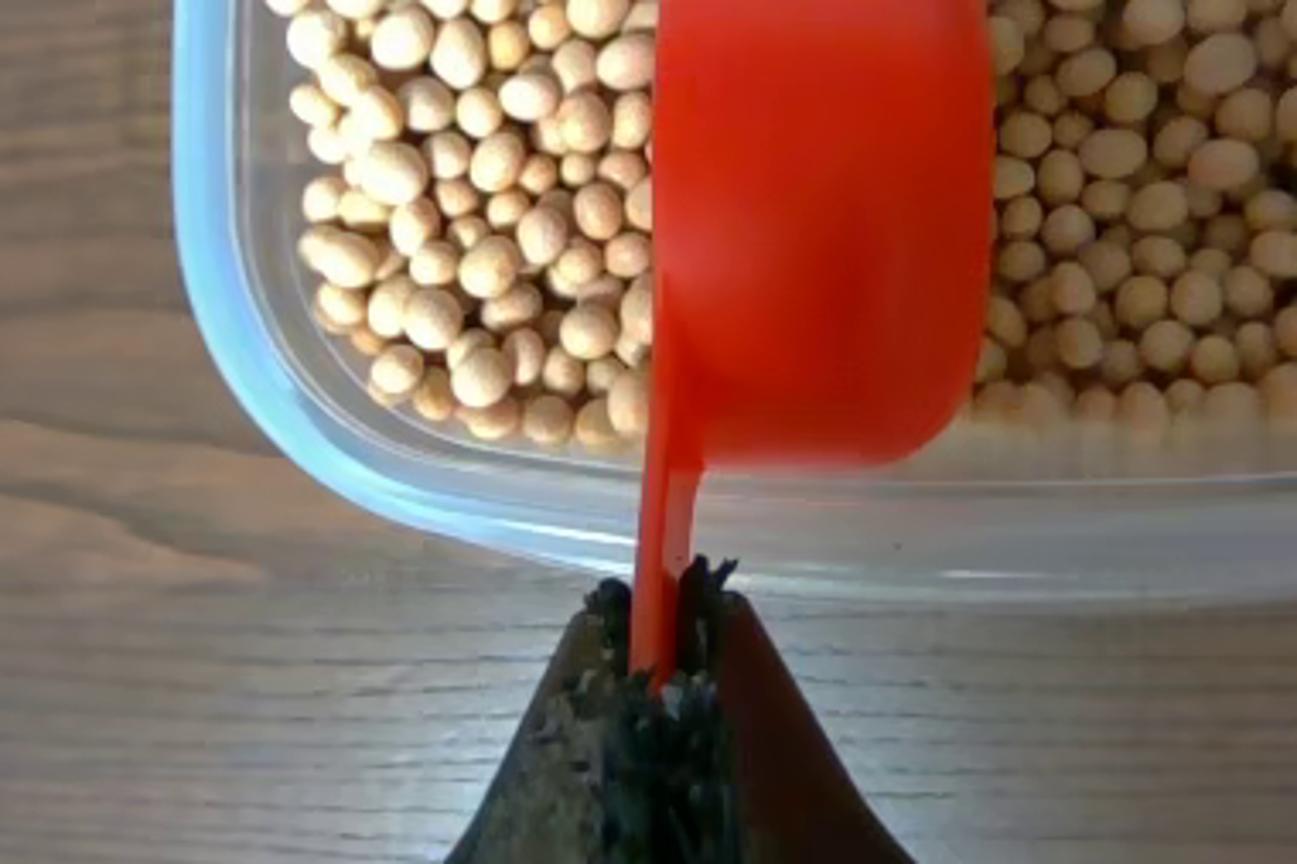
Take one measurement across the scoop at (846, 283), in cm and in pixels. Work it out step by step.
True size ≈ 3.0 cm
Endpoints: (657, 275), (984, 289)
Size in the image = √((984 - 657)² + (289 - 275)²) = 327 px
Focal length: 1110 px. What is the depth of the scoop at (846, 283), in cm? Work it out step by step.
Depth = focal length · true size / size in the image = 1110 · 3.0 / 327 = 10.2 cm
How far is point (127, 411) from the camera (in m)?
0.216
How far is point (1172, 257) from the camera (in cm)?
13.7
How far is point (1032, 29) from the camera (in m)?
0.144
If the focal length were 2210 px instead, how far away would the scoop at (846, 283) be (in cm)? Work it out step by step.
Depth = focal length · true size / size in the image = 2210 · 3.0 / 327 = 20.3 cm
